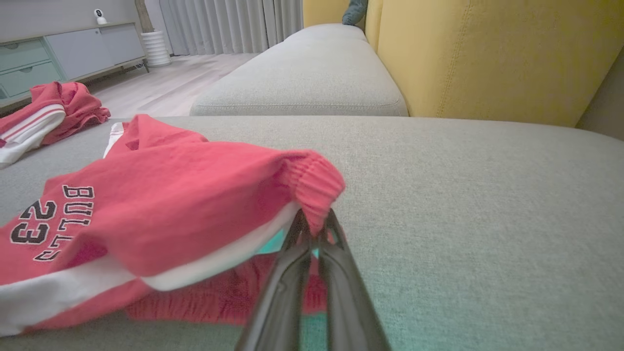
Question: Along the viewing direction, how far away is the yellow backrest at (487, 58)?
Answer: about 0.407m

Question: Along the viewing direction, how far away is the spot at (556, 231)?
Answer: about 0.172m

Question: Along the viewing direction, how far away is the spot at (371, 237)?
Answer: about 0.172m

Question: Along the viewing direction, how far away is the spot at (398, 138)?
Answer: about 0.293m

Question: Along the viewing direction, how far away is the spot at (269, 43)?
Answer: about 3.362m

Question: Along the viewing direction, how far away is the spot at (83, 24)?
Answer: about 2.166m

